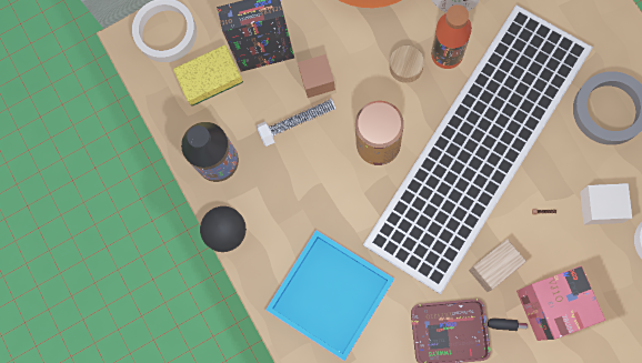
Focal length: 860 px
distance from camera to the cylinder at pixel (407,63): 1.27 meters.
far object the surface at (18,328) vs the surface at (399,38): The surface at (18,328).
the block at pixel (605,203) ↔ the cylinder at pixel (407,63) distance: 0.35 meters.
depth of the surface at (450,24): 1.15 meters.
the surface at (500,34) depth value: 1.29 meters.
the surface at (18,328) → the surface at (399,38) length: 1.10 meters.
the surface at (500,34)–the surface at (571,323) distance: 0.45 meters.
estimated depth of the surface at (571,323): 1.10 meters.
